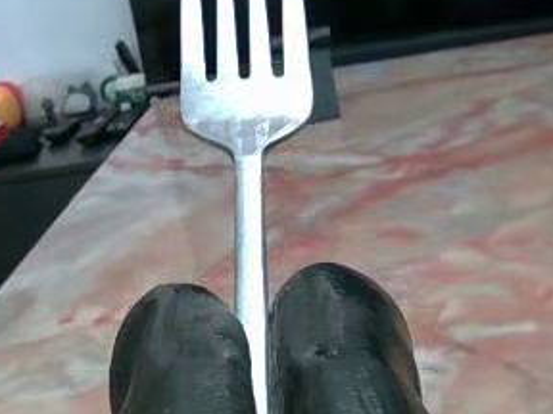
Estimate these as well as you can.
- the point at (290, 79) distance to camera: 14.2 cm
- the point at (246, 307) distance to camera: 11.2 cm
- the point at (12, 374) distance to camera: 38.3 cm
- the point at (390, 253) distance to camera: 44.7 cm
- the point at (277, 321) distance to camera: 9.6 cm
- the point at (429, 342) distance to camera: 35.3 cm
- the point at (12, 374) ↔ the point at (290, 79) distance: 29.7 cm
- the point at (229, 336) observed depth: 8.8 cm
